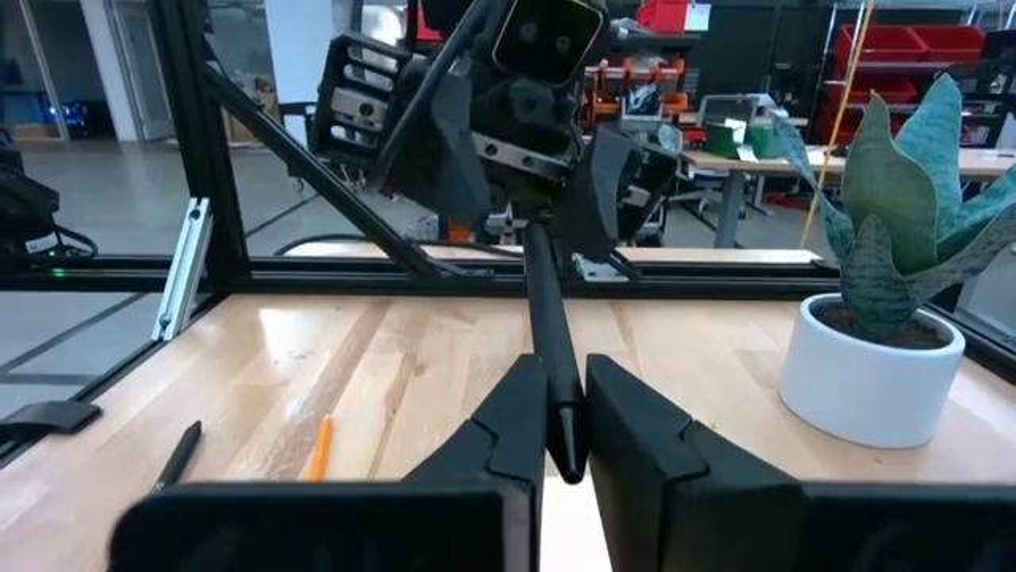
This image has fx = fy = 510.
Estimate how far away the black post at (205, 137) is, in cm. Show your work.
Physical size ~ 4.3 cm
Opposite edges: (180, 142), (225, 134)
Apparent size = sqrt((225 - 180)**2 + (142 - 134)**2) = 46 px
Depth = focal length * physical size / apparent size = 510 * 4.3 / 46 = 47.7 cm
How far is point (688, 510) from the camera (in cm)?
5.4
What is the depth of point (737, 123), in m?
2.127
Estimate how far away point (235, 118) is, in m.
0.499
